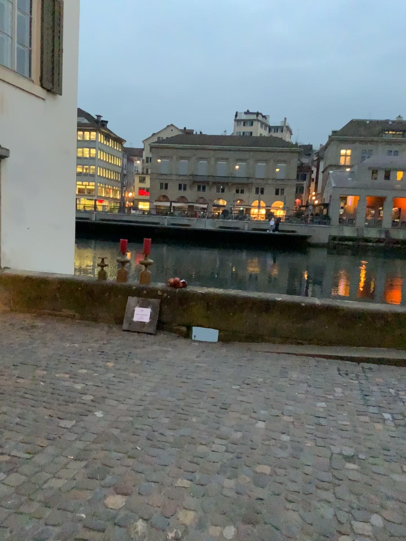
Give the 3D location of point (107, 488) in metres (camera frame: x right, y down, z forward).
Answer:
(-0.47, 1.13, 2.25)

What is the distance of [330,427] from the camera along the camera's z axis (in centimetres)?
316

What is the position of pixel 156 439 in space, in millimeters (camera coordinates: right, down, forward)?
(-289, 1106, 2828)

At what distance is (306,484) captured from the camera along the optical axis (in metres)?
2.41

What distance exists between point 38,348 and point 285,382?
2548mm

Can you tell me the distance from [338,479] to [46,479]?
157 centimetres

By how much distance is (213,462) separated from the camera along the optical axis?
2.58m

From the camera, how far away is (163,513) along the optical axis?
2076 mm

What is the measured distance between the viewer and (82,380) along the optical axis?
151 inches

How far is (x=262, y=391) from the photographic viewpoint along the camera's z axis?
3846 mm

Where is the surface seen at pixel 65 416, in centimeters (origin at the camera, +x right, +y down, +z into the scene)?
(-95, 106, 312)

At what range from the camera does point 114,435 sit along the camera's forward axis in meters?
2.87

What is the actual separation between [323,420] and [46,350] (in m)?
2.84

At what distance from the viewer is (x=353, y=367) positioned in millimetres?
4863

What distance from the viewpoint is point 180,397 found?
3.59 metres
